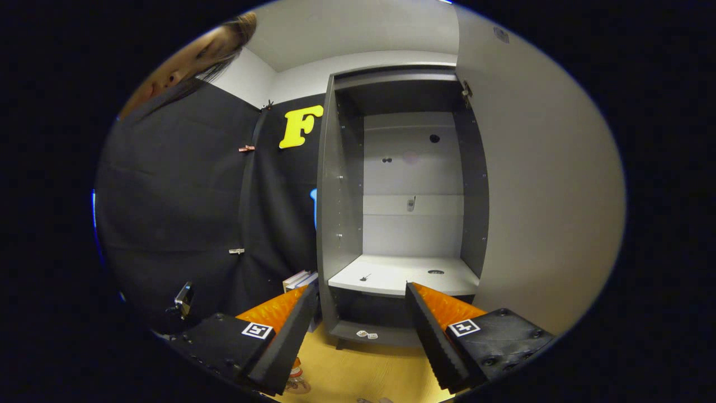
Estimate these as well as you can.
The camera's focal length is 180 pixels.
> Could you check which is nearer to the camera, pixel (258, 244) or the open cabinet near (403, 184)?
The open cabinet near (403, 184)
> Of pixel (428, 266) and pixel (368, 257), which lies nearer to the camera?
Pixel (428, 266)
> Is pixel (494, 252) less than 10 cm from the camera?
Nope
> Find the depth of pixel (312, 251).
77.2 cm
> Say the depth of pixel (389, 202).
61.3 cm
